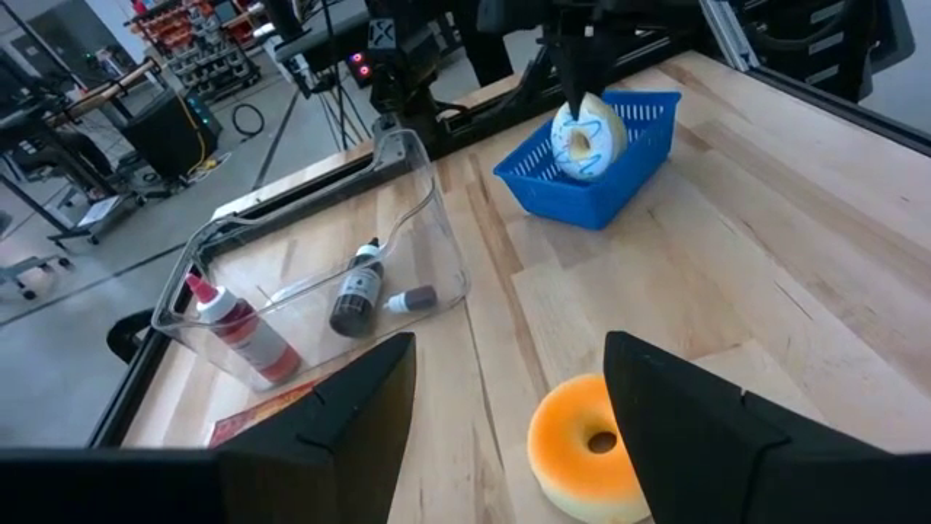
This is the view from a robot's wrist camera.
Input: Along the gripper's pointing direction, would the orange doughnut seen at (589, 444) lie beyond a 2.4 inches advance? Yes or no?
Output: Yes
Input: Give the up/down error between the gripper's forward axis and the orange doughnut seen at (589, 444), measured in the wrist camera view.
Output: Down: 5.0 inches
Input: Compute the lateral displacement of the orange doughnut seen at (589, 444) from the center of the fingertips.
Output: Right: 2.2 inches
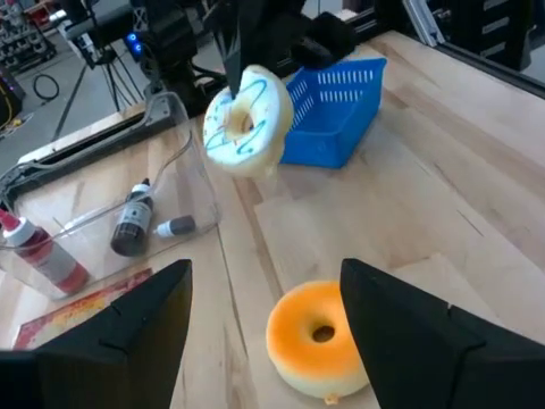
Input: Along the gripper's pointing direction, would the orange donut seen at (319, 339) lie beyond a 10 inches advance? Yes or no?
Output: No
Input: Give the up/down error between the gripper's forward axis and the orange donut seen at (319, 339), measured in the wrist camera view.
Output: Down: 4.8 inches
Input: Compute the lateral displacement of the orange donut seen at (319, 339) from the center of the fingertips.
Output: Right: 2.0 inches
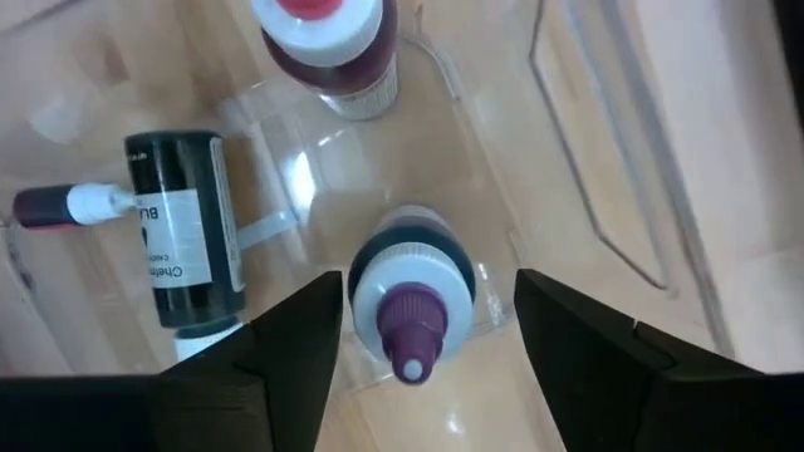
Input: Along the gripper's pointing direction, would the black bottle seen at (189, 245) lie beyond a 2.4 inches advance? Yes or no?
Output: No
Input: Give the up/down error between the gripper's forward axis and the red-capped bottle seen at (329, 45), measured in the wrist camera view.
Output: Up: 2.4 inches
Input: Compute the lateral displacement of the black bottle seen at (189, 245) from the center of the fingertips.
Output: Left: 3.6 inches
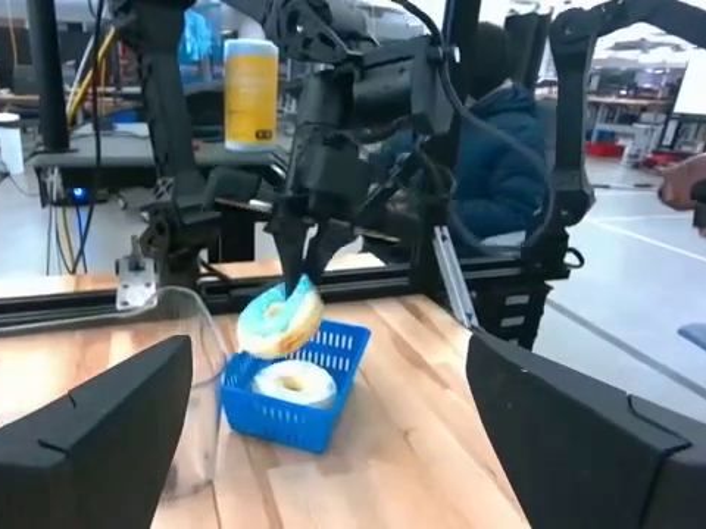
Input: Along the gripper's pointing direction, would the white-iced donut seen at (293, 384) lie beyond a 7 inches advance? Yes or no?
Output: Yes
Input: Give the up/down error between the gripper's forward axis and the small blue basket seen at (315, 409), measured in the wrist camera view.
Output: Down: 7.3 inches
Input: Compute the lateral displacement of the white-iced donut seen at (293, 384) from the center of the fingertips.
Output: Left: 0.3 inches
